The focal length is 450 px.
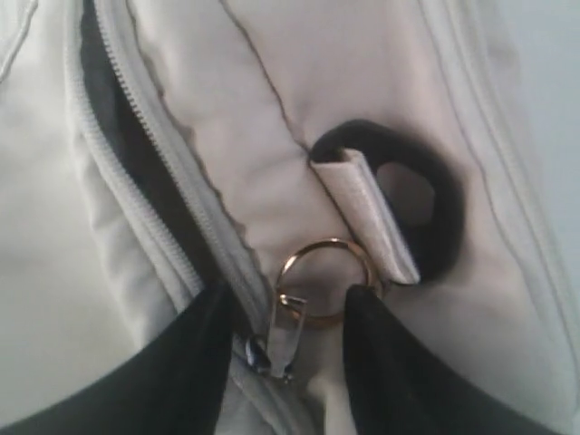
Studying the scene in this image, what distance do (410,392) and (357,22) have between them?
0.085 metres

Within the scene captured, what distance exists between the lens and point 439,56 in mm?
104

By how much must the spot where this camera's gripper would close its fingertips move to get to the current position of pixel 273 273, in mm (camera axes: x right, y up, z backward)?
(-4, 12, 0)

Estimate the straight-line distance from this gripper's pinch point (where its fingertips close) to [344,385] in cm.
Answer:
2.4

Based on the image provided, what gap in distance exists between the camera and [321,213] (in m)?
0.119

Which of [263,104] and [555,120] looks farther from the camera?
[555,120]

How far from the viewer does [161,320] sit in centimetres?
11.9

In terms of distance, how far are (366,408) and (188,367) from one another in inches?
1.54

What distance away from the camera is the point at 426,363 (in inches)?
3.19

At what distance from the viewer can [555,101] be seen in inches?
8.91

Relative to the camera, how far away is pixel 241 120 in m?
0.113

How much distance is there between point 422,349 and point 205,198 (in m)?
0.062

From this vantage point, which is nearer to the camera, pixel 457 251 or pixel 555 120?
pixel 457 251

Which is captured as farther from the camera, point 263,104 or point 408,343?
point 263,104

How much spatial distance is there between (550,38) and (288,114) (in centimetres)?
17.9

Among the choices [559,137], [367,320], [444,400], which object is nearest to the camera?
[444,400]

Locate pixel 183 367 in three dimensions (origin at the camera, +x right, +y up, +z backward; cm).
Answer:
(-1.8, -2.9, -7.6)

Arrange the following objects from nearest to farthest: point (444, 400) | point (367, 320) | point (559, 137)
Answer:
point (444, 400) < point (367, 320) < point (559, 137)

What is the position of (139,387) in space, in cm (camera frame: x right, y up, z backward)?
(-2.3, -2.9, -6.9)

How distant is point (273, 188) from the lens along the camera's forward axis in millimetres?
116

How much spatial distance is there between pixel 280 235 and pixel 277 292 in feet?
0.052

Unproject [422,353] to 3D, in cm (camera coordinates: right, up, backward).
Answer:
(2.5, -2.9, -8.4)

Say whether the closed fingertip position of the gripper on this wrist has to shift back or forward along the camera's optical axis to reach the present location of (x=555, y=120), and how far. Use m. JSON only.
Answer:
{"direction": "forward", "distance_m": 0.107}

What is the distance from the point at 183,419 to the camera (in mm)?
69

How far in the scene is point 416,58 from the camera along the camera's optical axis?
0.107m

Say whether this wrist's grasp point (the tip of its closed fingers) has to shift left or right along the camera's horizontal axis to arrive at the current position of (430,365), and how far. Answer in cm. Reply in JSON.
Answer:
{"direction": "right", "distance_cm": 2.6}
